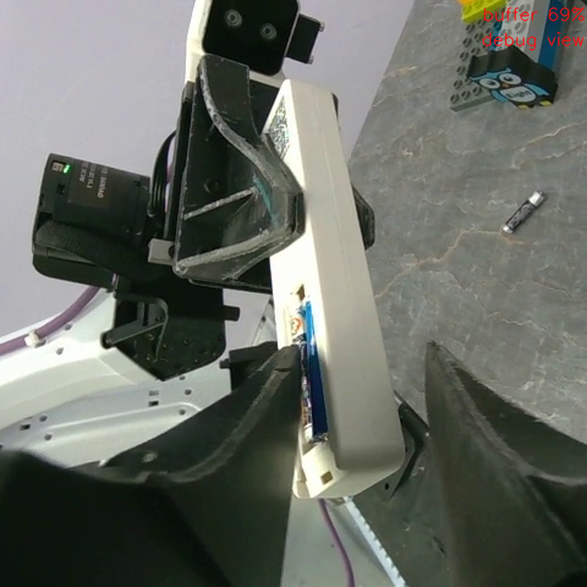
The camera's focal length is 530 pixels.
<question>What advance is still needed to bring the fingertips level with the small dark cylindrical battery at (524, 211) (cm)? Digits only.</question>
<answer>25.1</answer>
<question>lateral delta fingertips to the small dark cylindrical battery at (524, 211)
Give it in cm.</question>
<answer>13.2 to the right</answer>
